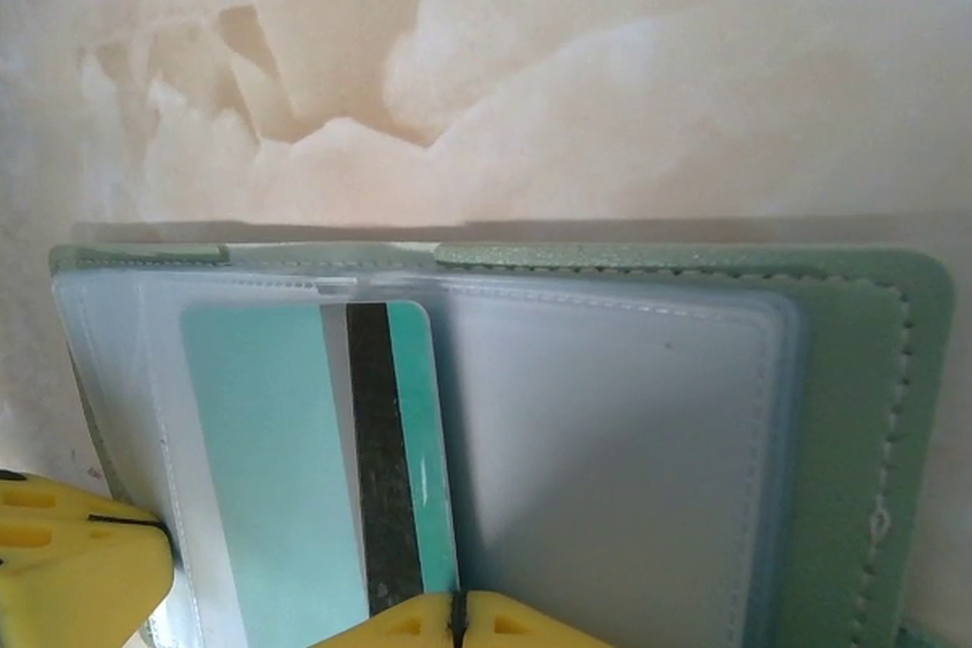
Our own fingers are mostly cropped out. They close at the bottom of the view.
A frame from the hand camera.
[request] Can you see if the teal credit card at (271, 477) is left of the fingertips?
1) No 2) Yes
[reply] 2) Yes
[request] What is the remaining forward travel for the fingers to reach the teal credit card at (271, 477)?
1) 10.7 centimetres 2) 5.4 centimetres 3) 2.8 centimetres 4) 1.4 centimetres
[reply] 3) 2.8 centimetres
